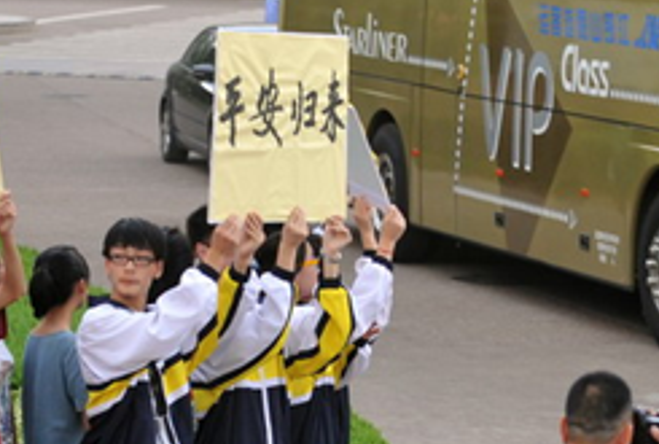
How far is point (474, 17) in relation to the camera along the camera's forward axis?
1961 cm

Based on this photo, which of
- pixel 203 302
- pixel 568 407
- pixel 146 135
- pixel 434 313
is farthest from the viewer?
pixel 146 135

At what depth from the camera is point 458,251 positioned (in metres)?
22.0

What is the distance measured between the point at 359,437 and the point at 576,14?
7950 millimetres

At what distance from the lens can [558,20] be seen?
1834 cm

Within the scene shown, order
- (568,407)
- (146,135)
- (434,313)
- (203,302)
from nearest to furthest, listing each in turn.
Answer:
(568,407) → (203,302) → (434,313) → (146,135)

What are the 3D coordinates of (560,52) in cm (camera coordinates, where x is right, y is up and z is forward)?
(159, 117, 1830)

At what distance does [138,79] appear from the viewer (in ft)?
128

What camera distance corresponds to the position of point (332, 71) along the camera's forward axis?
887cm

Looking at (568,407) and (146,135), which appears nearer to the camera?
(568,407)

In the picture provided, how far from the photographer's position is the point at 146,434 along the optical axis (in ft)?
26.6

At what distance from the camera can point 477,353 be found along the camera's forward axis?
55.6 ft

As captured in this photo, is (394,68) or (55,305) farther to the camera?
(394,68)

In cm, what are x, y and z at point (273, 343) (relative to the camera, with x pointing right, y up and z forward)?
(-18, -38, 834)

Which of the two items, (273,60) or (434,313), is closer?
(273,60)

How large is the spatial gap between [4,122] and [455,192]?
1257cm

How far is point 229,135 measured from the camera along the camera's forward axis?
842 cm

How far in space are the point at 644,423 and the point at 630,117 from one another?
10.8 metres

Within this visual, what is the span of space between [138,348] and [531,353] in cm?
920

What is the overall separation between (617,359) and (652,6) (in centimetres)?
229

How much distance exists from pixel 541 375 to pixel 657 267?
1.45 meters

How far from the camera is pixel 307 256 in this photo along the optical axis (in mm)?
8754

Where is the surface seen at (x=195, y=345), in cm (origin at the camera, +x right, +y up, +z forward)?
(-41, -38, 822)
